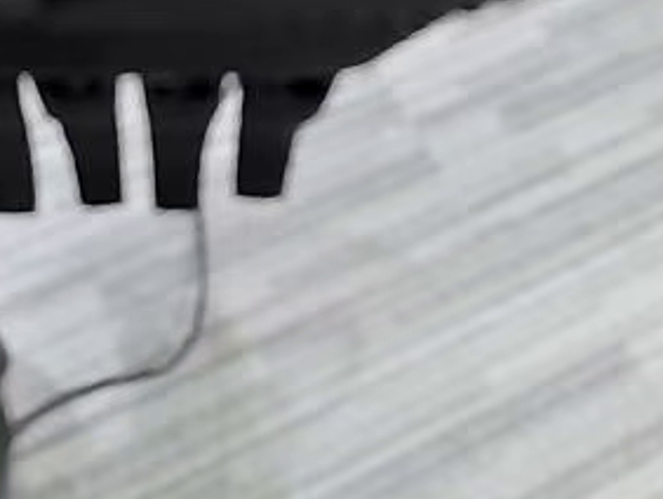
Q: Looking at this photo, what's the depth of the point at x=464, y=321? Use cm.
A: 73.2 cm
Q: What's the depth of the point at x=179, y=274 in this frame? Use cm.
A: 66.1 cm
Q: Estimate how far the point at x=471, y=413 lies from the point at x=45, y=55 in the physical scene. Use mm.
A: 693 mm
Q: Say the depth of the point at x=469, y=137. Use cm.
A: 77.9 cm
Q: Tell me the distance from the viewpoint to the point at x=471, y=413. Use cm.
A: 71.6 cm
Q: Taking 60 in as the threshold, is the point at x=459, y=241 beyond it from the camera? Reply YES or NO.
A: NO
